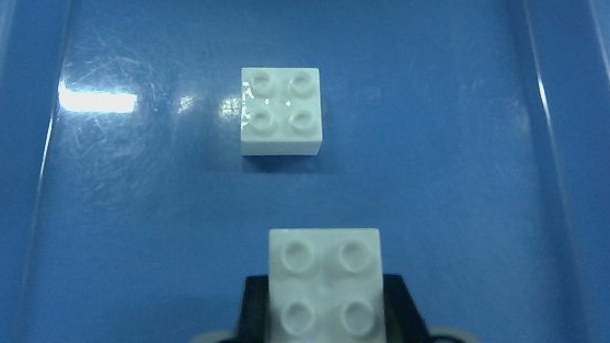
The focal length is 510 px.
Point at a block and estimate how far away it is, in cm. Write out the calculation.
Pixel: (325, 274)
Endpoints: (270, 289), (382, 287)
Size in pixels = √((382 - 270)² + (289 - 287)²) = 112 px
True size ≈ 3.1 cm
Distance = focal length · true size / size in pixels = 510 · 3.1 / 112 = 14.1 cm
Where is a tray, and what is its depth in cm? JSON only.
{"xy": [104, 216], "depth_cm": 20.0}
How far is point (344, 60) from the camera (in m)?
0.231
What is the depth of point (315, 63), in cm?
23.0
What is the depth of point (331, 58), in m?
0.231
